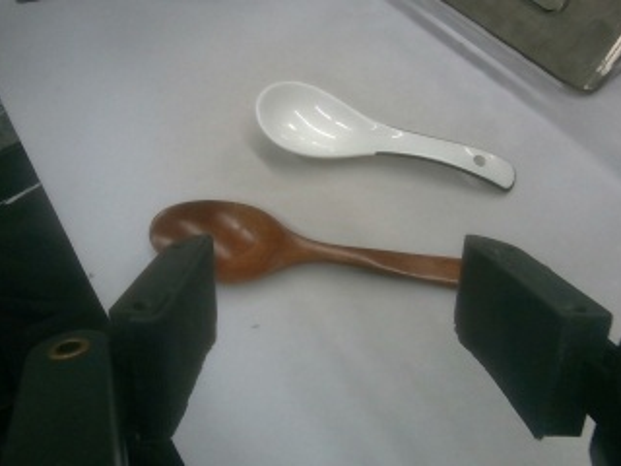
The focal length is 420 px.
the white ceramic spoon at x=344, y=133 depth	22.0cm
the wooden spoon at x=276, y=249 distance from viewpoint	19.4cm
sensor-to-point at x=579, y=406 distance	7.0cm
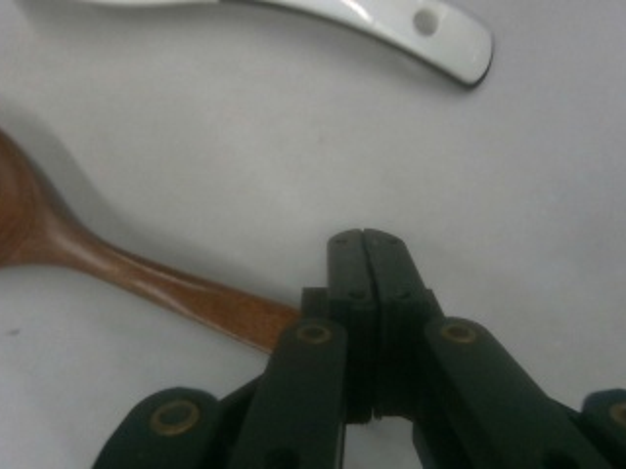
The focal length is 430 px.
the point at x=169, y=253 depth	11.5cm
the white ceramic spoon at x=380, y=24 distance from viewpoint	10.1cm
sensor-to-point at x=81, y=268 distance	11.2cm
